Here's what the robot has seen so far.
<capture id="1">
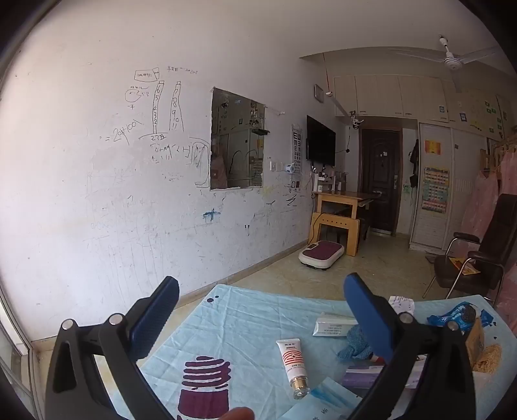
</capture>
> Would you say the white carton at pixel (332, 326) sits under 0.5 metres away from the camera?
yes
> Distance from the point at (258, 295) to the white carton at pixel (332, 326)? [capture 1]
0.12 metres
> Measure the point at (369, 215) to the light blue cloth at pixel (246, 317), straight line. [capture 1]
2.90 metres
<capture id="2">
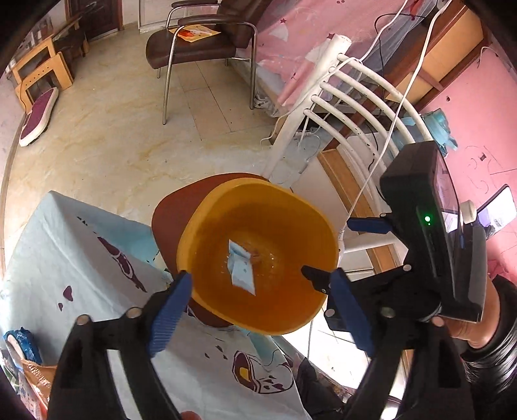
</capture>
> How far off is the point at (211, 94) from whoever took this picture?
1.10 metres
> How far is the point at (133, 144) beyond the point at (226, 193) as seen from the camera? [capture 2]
0.58 metres
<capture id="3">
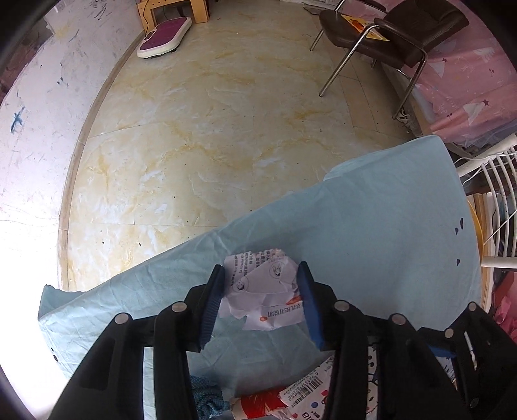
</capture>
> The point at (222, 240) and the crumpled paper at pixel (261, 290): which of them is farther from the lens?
the point at (222, 240)
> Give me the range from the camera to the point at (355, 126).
0.97 metres
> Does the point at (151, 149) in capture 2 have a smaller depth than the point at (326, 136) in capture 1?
yes
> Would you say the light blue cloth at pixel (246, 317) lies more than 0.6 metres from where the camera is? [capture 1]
no
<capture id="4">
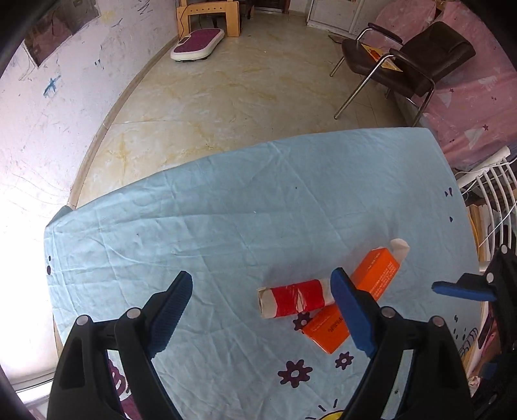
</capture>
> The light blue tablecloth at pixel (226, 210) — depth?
0.14 metres
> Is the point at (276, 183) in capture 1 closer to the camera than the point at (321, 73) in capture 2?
no
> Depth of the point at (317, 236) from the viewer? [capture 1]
2.46 metres
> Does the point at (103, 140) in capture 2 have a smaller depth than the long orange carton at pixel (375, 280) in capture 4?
no
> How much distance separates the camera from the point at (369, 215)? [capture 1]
2.63 metres
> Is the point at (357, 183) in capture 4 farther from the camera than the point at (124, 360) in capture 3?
yes
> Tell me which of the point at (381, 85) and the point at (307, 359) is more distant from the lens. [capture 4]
the point at (381, 85)
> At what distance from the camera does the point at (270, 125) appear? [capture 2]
1.13 metres
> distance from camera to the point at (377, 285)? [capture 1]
1.53 metres
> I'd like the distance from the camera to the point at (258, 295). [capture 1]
0.29 metres
